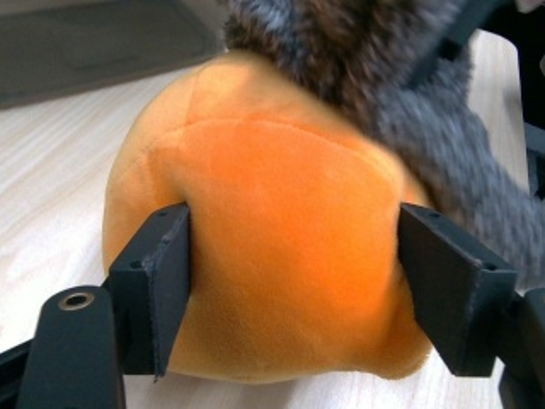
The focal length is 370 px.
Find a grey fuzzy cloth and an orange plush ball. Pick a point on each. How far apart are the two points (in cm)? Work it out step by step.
Grey fuzzy cloth: pixel (346, 46), depth ≈ 9.0 cm
Orange plush ball: pixel (239, 149), depth ≈ 8.3 cm
Gap across the image ≈ 3.7 cm
Depth gap = 9.0 − 8.3 = 0.7 cm
Distance = √(gap across the image² + depth gap²) = √(3.7² + 0.7²) = 3.8 cm
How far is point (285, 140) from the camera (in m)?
0.08
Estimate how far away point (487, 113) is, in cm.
30.1
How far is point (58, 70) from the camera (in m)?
0.23
